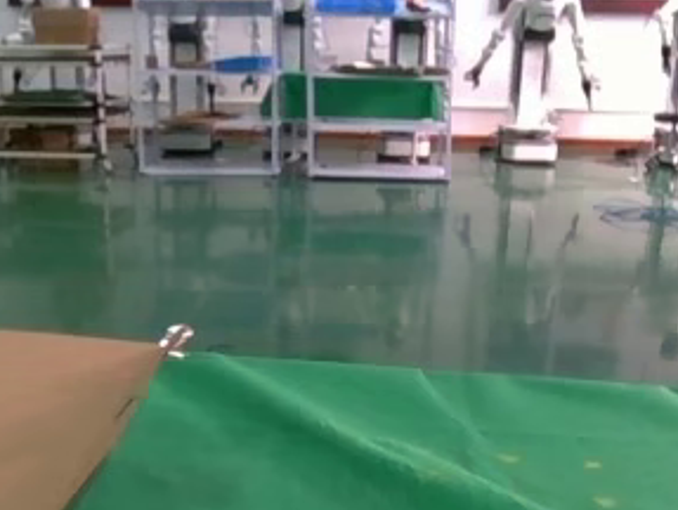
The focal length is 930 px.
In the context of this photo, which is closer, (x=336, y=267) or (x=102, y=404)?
(x=102, y=404)

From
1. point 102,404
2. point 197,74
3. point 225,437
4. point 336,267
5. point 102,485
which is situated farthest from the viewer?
point 197,74

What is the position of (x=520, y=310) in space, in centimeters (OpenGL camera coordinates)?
(65.2, -20.5, -336.3)

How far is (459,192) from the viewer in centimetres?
503.1

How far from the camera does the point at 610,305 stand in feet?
11.314

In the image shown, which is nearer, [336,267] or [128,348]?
[128,348]

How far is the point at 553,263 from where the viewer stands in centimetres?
390.9

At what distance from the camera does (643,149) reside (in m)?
5.678

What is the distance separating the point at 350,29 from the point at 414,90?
0.589 metres

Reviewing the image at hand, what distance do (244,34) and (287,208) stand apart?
1258 mm

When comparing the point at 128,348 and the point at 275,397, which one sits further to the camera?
the point at 275,397

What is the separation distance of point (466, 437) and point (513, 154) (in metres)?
4.982

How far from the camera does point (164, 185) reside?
16.729 feet

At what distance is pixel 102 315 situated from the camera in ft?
10.451

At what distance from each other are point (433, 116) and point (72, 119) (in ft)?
6.542

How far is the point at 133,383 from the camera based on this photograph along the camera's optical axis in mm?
573

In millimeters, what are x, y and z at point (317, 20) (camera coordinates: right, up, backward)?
(-114, 1179, -4866)

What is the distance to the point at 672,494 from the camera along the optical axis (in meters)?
0.624

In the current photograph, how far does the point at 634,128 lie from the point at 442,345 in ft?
10.530

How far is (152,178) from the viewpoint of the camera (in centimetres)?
526.5

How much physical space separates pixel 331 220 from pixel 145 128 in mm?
1628

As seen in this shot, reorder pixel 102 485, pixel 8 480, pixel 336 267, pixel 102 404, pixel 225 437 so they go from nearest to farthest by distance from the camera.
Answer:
pixel 8 480 < pixel 102 404 < pixel 102 485 < pixel 225 437 < pixel 336 267

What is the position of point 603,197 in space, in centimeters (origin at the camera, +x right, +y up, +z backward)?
(138.1, 29.2, -497.0)
